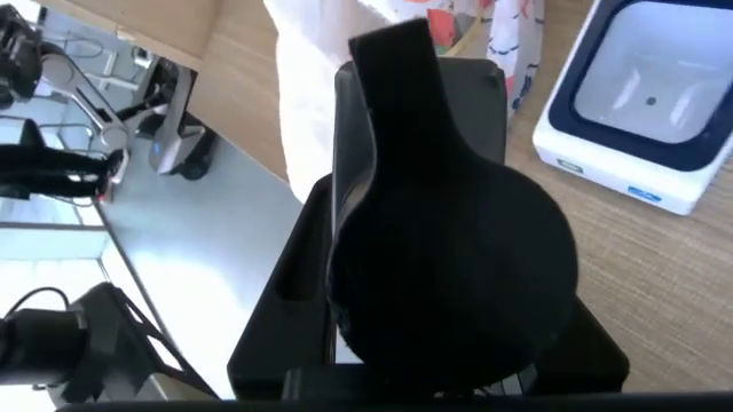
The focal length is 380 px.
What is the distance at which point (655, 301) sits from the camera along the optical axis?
23.4cm

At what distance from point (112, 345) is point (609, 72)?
1.526ft

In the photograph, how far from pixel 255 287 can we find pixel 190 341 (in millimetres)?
529

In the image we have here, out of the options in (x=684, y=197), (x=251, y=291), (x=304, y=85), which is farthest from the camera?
(x=251, y=291)

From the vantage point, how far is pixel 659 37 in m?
0.20

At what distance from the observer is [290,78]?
1.044ft

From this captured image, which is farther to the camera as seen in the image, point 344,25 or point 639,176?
point 344,25

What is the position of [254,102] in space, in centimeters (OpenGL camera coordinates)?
(-15.0, 13.9, -50.3)

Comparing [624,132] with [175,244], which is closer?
[624,132]

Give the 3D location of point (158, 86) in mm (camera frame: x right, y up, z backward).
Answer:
(-1029, 591, -1846)

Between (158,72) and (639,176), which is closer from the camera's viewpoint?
(639,176)

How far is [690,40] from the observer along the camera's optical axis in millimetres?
187

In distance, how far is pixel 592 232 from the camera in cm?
25.7

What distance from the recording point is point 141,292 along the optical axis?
6.930ft

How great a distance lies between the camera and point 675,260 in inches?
9.04

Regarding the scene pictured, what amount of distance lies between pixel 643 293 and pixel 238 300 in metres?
1.62

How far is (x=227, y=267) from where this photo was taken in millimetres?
1716

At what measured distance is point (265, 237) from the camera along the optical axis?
1599 mm

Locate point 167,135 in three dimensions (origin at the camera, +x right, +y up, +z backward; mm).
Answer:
(-925, 326, -1739)

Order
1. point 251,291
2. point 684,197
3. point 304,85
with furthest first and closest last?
point 251,291 > point 304,85 > point 684,197

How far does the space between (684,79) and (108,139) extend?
6.484 ft

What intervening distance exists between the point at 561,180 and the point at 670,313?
4.14 inches

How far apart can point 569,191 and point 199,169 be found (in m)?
1.88
